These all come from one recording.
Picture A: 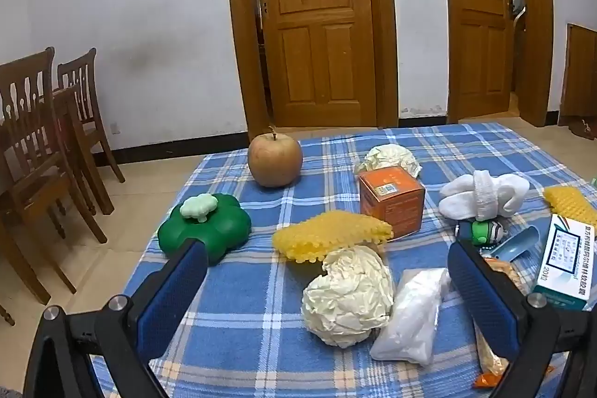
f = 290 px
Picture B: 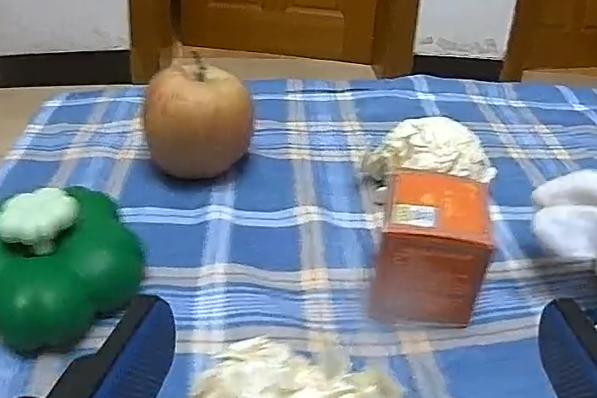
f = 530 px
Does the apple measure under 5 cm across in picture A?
nope

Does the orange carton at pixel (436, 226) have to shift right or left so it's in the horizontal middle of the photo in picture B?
left

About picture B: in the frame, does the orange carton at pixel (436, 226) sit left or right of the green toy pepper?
right

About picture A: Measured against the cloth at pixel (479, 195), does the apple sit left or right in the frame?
left

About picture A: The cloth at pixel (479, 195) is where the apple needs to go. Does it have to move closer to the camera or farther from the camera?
closer

